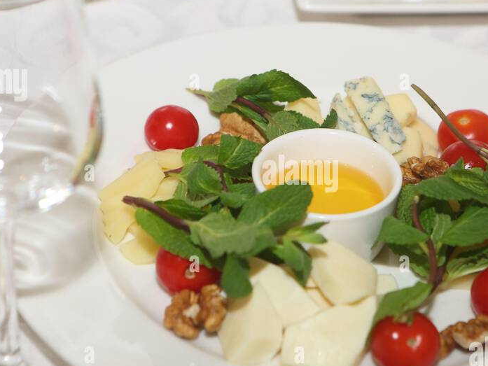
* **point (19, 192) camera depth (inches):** 20.0
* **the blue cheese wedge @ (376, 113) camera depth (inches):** 26.6
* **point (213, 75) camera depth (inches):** 28.3
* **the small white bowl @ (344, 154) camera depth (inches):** 26.1
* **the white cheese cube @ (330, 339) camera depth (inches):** 22.5
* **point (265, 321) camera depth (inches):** 22.5
